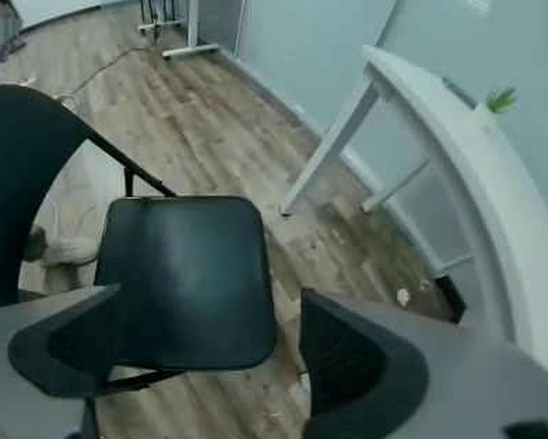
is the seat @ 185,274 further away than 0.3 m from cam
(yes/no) Yes
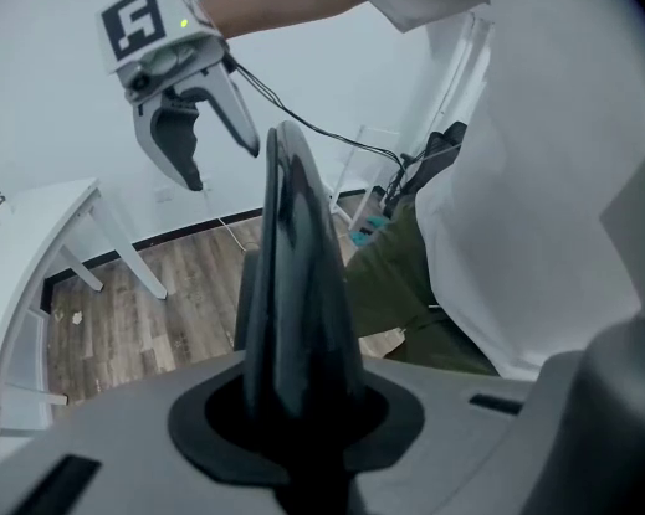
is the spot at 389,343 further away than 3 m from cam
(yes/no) No
